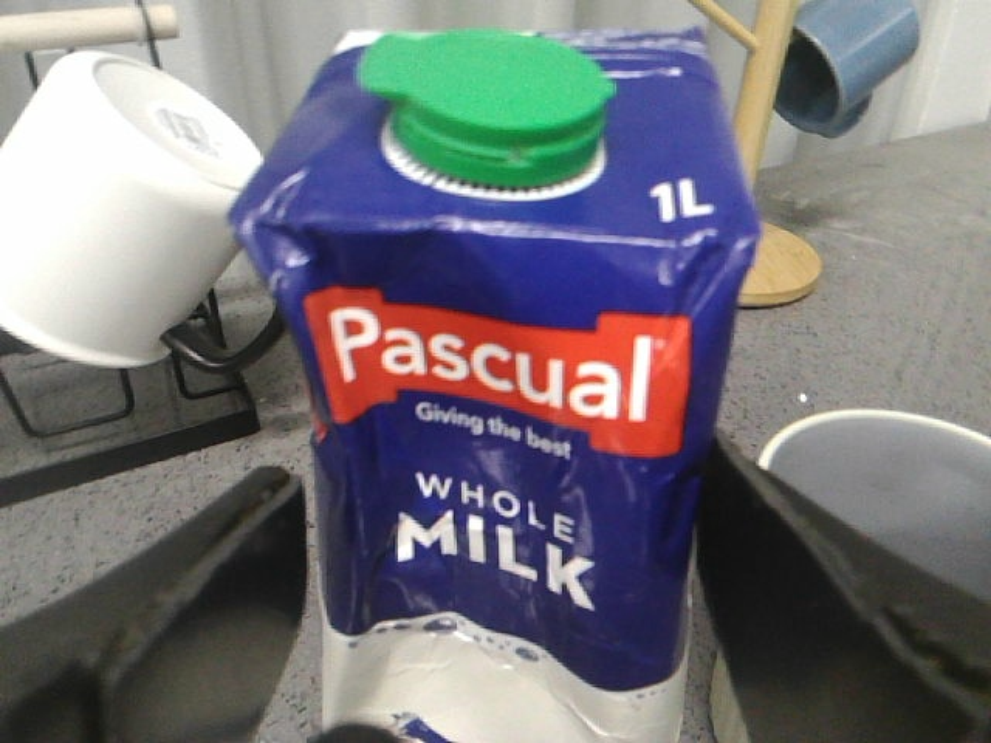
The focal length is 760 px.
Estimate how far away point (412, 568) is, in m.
0.110
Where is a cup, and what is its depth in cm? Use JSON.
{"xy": [126, 169], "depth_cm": 26.1}
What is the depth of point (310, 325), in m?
0.090
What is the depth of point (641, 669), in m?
0.110
